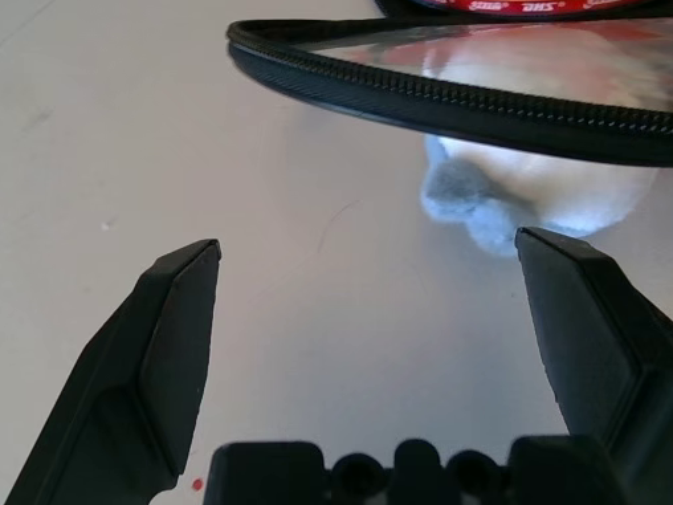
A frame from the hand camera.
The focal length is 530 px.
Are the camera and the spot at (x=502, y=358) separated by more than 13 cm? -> yes
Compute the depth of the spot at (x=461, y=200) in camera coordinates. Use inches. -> 7.4 in
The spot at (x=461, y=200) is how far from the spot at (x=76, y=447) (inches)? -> 5.8 in
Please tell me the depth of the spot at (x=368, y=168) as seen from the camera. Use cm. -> 26.6 cm
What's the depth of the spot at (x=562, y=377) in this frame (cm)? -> 10.2 cm
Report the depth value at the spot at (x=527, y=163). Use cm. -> 18.1 cm
